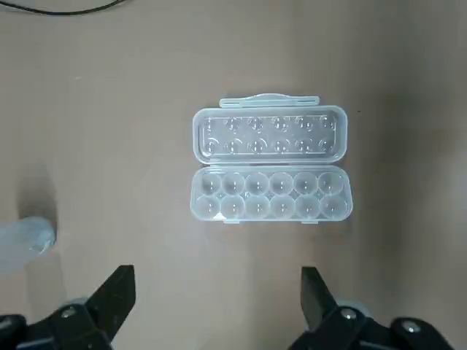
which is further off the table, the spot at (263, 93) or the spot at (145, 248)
the spot at (263, 93)
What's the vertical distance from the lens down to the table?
0.586 m
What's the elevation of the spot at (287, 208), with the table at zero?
0.025 m
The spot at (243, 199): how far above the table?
0.024 m
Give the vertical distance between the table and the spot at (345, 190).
0.018 m
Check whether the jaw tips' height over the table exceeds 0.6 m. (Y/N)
N
